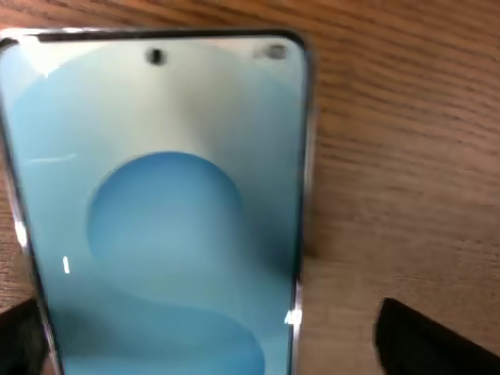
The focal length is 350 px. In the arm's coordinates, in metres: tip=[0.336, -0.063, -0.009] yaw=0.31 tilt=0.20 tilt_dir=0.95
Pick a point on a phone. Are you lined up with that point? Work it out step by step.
Phone: at (154, 202)
Going straight down, the gripper lands at: (213, 305)
Error right in the image ≈ -0.015 m
Error up in the image ≈ 0.032 m
Image right, in the arm's axes = (cos(yaw), sin(yaw)) = (cos(0.31), sin(0.31)) = (0.952, 0.305)
Image up, in the arm's axes = (-sin(yaw), cos(yaw)) = (-0.305, 0.952)
Move = error right × image right + error up × image up = -0.015 × (0.952, 0.305) + 0.032 × (-0.305, 0.952) = (-0.024, 0.026) m
Target = tip + move = (0.336, -0.063) + (-0.024, 0.026) = (0.312, -0.037) m
Distance to move = √((-0.024)² + 0.026²) = 0.035 m
Lined up (within 0.02 m)? 0.035 ≥ 0.02, so no
